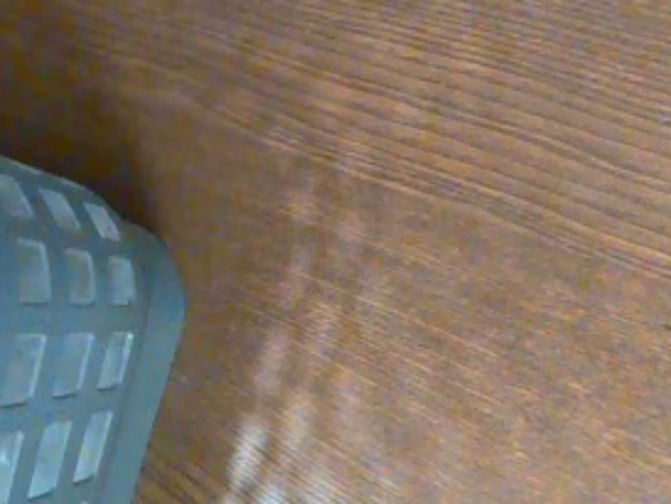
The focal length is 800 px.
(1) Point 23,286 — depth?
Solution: 25 cm
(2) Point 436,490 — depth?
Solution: 29 cm
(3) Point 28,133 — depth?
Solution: 41 cm
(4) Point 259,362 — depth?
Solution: 33 cm
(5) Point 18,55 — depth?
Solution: 42 cm
